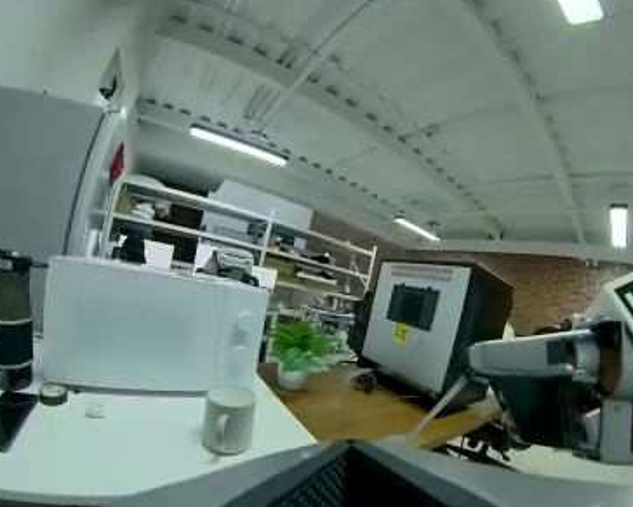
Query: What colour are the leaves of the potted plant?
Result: The leaves of the potted plant are green.
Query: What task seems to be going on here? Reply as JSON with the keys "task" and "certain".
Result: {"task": "unclear; a robot arm is near a white table, but no action can be made out", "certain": false}
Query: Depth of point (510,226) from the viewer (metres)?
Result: approx. 3.96 m
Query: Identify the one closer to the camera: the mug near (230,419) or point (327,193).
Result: the mug near (230,419)
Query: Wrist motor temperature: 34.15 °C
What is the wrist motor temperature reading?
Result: The wrist motor temperature reads 34.15 °C.
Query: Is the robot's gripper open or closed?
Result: Can't tell from this view
